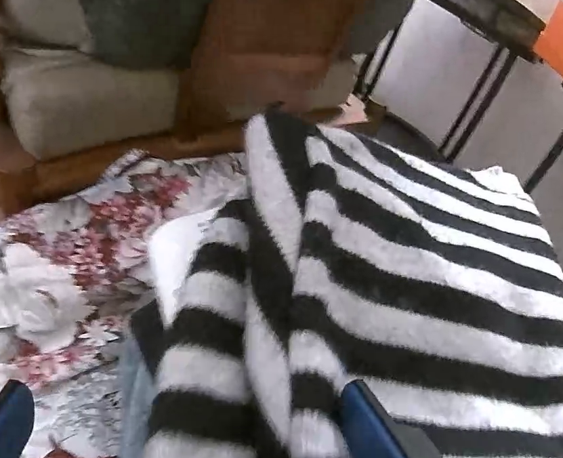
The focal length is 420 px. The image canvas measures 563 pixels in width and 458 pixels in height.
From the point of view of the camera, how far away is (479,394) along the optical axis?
0.149 metres

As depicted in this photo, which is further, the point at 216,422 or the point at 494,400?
the point at 494,400

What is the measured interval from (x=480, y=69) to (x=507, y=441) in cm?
102.1

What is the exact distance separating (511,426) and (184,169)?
0.337 m

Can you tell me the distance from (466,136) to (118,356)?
80.3 cm

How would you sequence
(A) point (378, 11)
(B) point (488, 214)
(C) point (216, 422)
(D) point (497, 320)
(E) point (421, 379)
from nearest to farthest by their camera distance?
(C) point (216, 422)
(E) point (421, 379)
(D) point (497, 320)
(B) point (488, 214)
(A) point (378, 11)

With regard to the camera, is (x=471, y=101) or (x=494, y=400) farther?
(x=471, y=101)

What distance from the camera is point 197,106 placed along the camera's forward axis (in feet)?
1.395

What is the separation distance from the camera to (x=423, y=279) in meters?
0.169

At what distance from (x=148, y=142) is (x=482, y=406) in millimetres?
393

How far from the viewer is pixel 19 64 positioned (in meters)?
0.336

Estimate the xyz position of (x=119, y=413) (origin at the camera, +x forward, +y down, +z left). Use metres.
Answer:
(0.289, 0.146, 0.124)

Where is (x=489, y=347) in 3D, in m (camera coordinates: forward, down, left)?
(0.164, 0.048, -0.095)

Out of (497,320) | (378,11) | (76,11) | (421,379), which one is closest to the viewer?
(421,379)

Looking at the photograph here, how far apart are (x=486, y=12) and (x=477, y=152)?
18.47 inches

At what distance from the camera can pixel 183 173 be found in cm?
38.2

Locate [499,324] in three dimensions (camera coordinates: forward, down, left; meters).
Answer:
(0.173, 0.040, -0.104)

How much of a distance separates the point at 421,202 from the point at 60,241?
0.280 m

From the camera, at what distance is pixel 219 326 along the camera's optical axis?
13.7cm

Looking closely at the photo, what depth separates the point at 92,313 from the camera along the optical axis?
12.64 inches

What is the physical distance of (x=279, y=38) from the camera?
0.412 meters

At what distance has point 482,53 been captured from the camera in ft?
2.984

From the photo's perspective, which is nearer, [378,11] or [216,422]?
[216,422]
